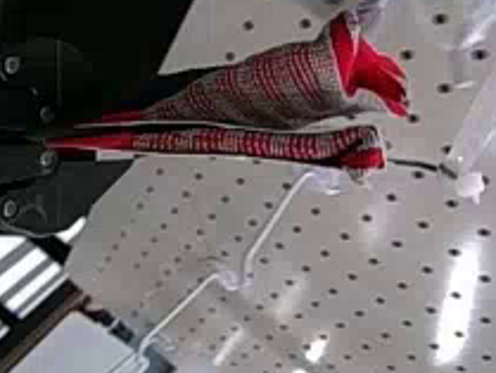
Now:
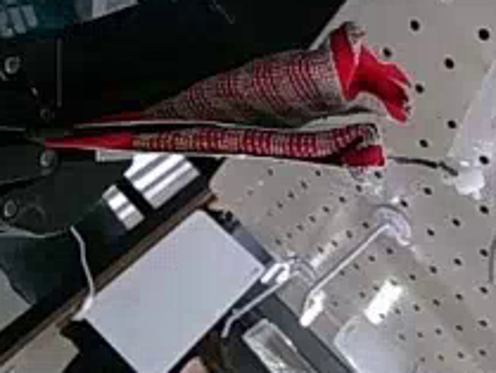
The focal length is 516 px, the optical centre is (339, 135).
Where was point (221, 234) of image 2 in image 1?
[99, 333]
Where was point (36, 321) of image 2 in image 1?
out of view
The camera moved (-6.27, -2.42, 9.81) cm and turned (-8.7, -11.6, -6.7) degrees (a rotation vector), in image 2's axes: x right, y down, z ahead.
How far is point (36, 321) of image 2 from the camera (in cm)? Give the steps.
Match in image 1: out of view, so can't triangulate
Depth ≈ 112.1 cm
